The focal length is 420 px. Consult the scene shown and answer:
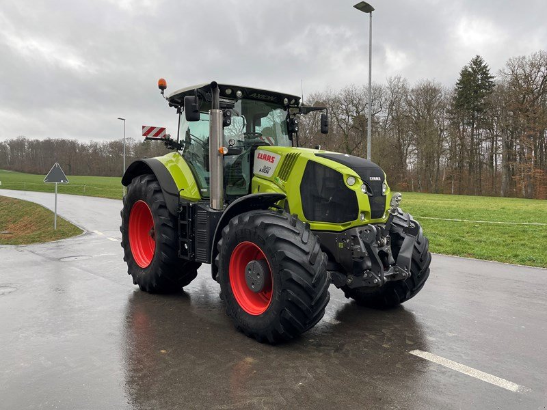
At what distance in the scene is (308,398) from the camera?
3045 millimetres

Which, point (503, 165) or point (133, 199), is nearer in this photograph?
point (133, 199)

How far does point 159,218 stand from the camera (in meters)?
5.57

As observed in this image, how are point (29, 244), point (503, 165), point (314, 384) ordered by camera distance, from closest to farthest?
point (314, 384), point (29, 244), point (503, 165)

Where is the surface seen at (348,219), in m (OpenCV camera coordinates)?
(0.75, 0.15, 4.25)

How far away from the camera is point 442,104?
44.9 metres

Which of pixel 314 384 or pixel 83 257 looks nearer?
pixel 314 384

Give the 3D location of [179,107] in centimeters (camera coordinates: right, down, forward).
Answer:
(-138, -143, 621)

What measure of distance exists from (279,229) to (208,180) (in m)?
1.92

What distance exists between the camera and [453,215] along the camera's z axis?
1775 cm

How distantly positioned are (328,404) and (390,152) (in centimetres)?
4264

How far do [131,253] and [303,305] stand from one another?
3643mm

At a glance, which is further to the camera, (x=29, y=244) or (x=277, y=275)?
(x=29, y=244)

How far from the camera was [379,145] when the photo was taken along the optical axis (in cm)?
4009

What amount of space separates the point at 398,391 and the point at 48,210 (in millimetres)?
20684

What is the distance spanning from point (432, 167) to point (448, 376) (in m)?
45.1

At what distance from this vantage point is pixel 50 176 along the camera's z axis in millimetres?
12766

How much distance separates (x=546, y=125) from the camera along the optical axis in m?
37.0

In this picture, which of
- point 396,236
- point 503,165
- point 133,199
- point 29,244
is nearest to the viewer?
point 396,236

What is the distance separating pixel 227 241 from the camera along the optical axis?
14.3ft

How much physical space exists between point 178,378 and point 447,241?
31.5 feet

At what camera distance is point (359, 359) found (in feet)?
12.2

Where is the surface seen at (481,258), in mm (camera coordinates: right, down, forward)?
(4506, 1162, 9180)
